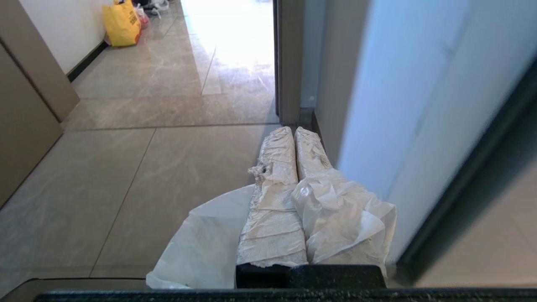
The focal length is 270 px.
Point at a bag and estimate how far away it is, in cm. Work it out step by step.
Pixel: (122, 22)
Opposite edges: (105, 27), (138, 18)
Apparent span = √((138 − 105)² + (27 − 18)²) = 34 px
Real span ≈ 22.6 cm
Distance = focal length × real span ÷ apparent span = 270 × 22.6 ÷ 34 = 179.5 cm
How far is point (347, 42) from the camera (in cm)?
66.9
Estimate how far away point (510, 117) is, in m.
0.34
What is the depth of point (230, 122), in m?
1.21
